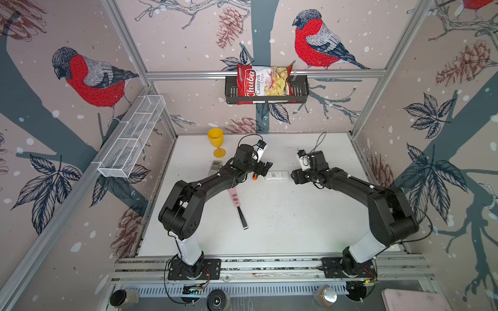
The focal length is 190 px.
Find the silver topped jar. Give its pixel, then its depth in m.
(325, 296), 0.601 m
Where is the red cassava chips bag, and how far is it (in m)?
(252, 79), 0.884 m
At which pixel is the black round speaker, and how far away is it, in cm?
(217, 299), 59.0 cm
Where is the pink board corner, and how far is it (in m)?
(395, 299), 0.662 m
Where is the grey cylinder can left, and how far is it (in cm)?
(124, 297), 61.4 cm
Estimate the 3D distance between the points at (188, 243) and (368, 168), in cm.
105.0
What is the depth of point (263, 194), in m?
0.968
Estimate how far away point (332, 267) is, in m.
0.742
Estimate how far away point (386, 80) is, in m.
0.960
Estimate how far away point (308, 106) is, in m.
1.123
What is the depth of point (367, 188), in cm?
53.4
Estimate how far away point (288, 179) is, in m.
1.007
